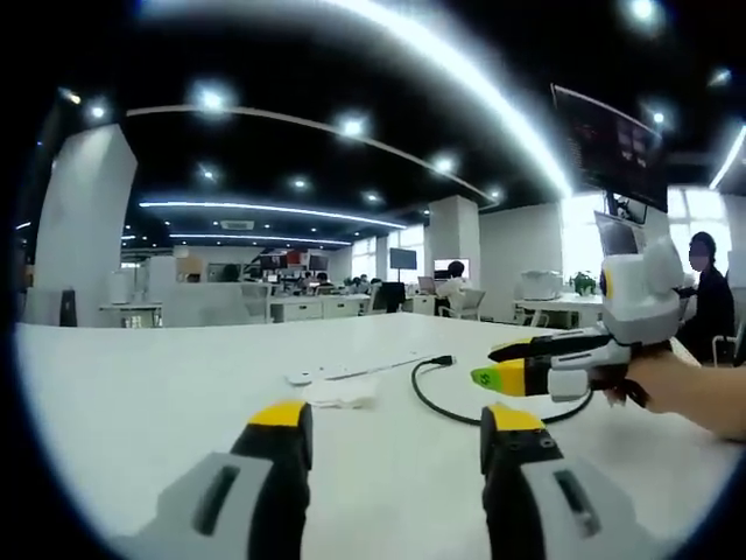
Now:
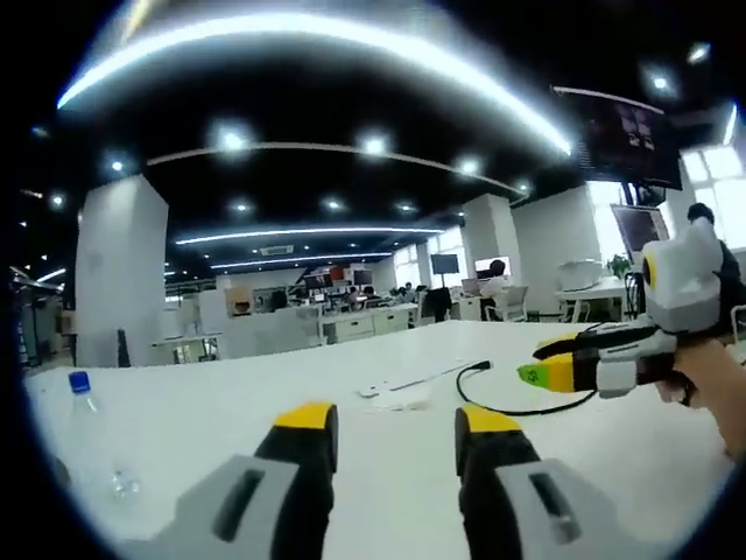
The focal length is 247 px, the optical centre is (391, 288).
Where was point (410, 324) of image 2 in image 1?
[361, 314]
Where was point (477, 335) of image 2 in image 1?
[433, 329]
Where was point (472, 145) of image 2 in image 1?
[451, 143]
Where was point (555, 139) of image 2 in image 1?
[537, 149]
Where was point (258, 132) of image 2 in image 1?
[240, 95]
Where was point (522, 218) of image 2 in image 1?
[489, 225]
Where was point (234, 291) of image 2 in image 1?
[188, 261]
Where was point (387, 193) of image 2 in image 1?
[357, 180]
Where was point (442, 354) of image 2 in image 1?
[394, 343]
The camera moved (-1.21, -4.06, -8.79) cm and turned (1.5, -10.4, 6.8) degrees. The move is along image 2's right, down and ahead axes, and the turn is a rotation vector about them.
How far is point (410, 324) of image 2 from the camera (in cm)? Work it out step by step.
Same point in image 1: (361, 314)
Lens distortion: small
Corrected for the turn = (361, 314) rotated by (-1.5, 10.4, -6.8) degrees = (410, 321)
Disparity in y = 321 - 324 = -3 px, too small to triangulate
Depth: about 268.8 cm
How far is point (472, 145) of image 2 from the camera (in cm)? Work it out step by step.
Same point in image 1: (451, 143)
Lens distortion: too large to triangulate
Depth: about 290.0 cm
